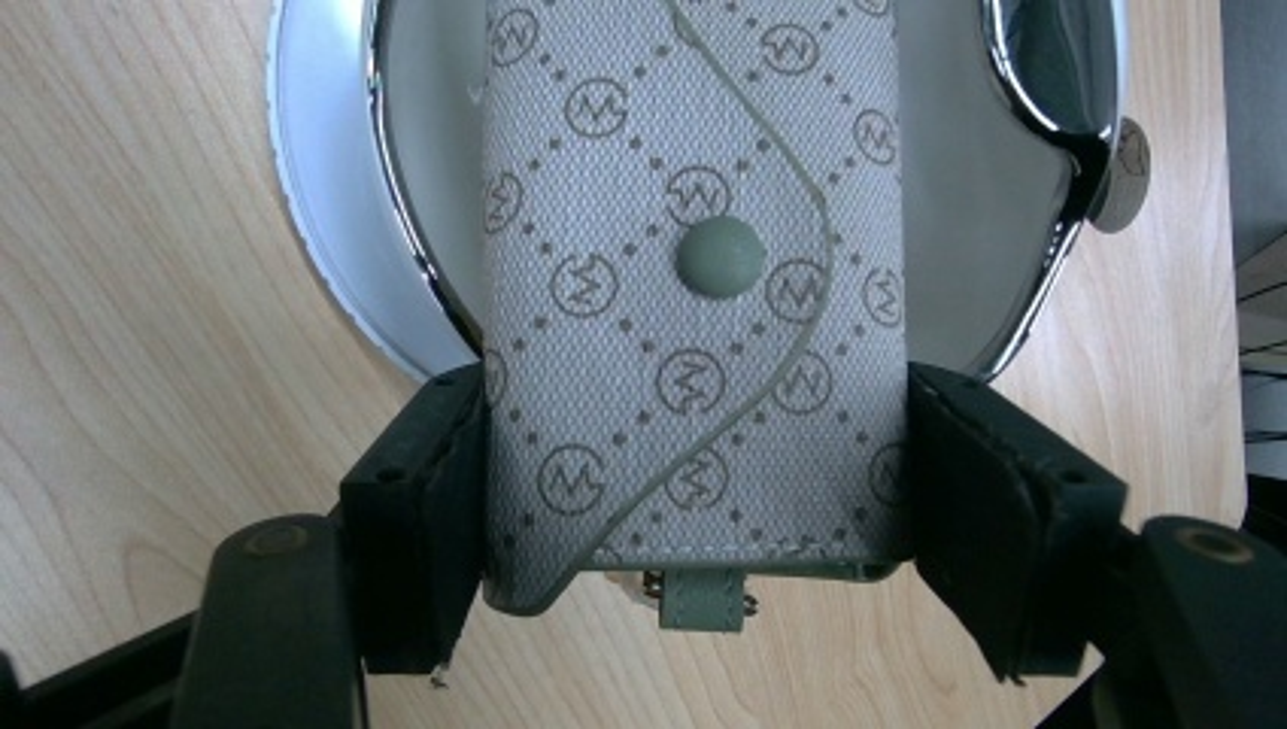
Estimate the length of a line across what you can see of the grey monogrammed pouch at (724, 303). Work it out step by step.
True size ~ 5.2 cm
Opposite edges: (494, 307), (901, 300)
Size in the image = sqrt((901 - 494)**2 + (307 - 300)**2) = 407 px
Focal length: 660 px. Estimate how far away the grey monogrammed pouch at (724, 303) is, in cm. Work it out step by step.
Distance from the camera = focal length * true size / size in the image = 660 * 5.2 / 407 = 8.4 cm
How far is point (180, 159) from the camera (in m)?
0.150
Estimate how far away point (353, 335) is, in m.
0.171
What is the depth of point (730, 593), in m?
0.084
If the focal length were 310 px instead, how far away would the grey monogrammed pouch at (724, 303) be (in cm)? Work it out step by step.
Distance from the camera = focal length * true size / size in the image = 310 * 5.2 / 407 = 4.0 cm
